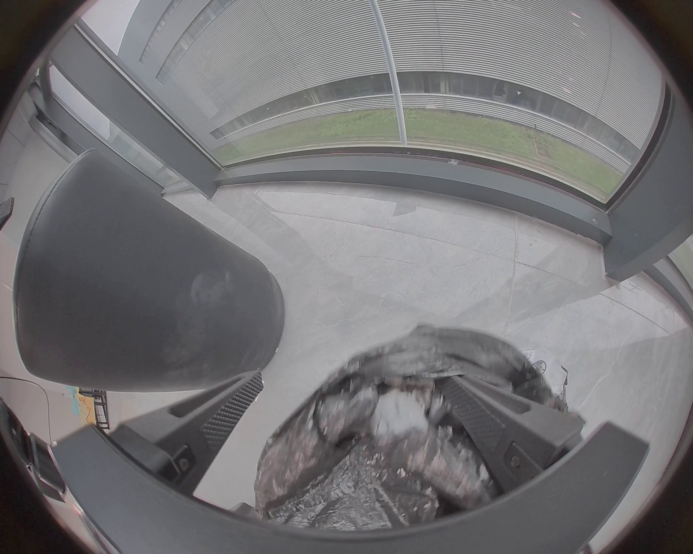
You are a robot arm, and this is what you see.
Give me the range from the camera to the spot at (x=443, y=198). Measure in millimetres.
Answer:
375 millimetres.
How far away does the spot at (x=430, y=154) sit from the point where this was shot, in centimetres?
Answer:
37.8 centimetres.
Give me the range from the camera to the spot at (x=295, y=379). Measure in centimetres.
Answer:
35.2 centimetres.
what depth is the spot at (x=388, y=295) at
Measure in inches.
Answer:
13.7 inches.
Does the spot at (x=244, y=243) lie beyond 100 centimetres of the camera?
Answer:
Nope.
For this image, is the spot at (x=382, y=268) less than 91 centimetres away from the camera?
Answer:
Yep.
